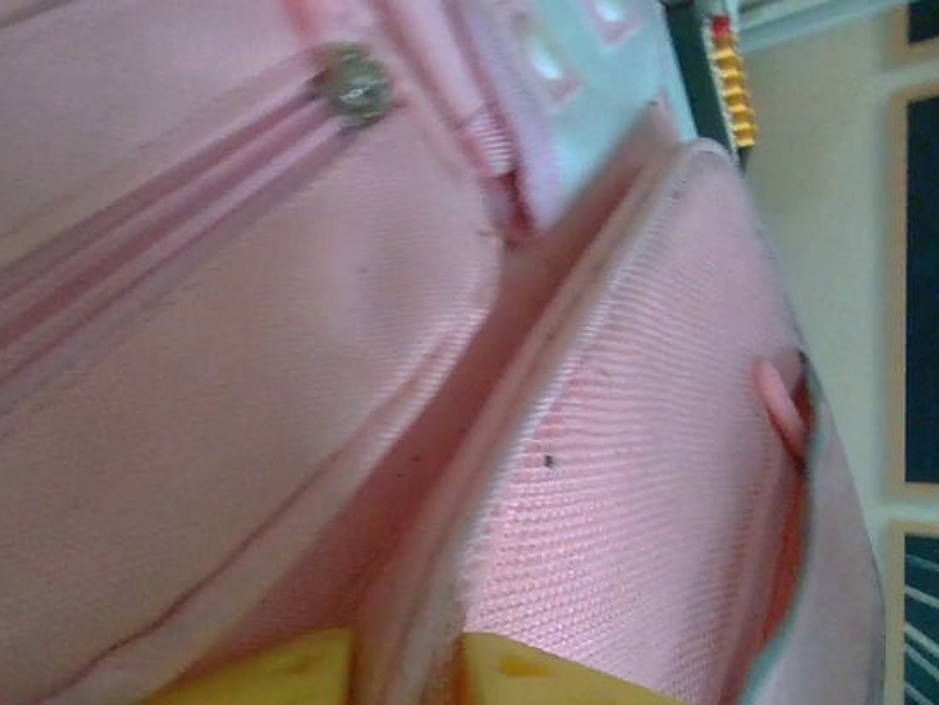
Relative to my fingertips, how far to the side is the bag near (193, 432)?
1) 2.9cm left
2) 2.9cm right
Answer: 1
Looking down the gripper's axis, how far ahead of the tips is the bag near (193, 432)?
Answer: 1.3cm
